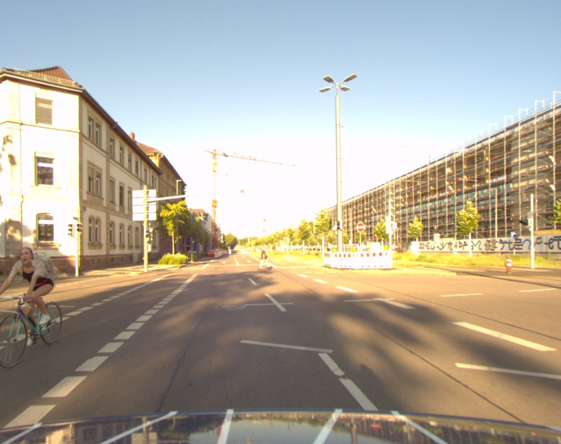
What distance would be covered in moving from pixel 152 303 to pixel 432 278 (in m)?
12.6

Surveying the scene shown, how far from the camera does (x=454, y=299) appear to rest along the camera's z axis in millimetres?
9815

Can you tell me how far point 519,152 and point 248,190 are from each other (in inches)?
2128

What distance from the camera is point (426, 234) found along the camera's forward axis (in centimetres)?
8051

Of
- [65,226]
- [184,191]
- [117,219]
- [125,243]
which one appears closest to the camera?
[65,226]

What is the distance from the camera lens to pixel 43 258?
1842 centimetres

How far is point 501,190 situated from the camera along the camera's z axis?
61153 millimetres

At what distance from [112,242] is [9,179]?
392 inches

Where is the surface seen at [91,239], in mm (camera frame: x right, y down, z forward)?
(-14001, 1250, 21573)

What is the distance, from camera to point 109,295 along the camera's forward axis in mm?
10510

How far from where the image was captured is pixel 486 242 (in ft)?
178

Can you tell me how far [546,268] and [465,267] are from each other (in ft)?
13.4

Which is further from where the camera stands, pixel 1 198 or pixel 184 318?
pixel 1 198

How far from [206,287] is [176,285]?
5.09ft

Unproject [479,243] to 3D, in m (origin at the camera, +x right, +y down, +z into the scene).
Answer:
(30.08, 3.65, 55.42)

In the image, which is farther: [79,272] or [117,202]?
[117,202]

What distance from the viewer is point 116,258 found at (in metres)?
26.2

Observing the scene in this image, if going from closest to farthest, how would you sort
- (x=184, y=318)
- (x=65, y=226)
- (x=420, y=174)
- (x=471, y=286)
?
(x=184, y=318) → (x=471, y=286) → (x=65, y=226) → (x=420, y=174)

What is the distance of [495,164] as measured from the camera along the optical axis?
208 feet

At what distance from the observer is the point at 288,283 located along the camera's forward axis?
14265mm

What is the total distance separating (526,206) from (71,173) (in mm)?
62948

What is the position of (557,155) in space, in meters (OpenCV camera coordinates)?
(38.81, -9.13, 54.16)

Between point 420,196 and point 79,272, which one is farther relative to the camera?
point 420,196
